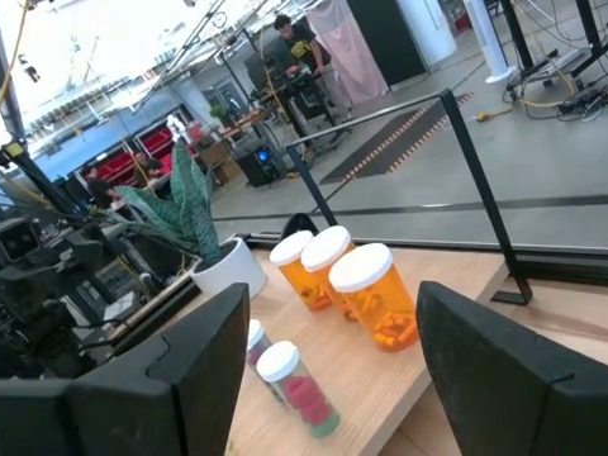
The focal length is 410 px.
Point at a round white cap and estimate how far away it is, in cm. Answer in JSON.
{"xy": [286, 252], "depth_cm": 37.9}
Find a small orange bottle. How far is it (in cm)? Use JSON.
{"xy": [365, 279], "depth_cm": 26.8}
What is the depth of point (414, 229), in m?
2.139
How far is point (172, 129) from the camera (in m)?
4.216
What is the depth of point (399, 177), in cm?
291.0
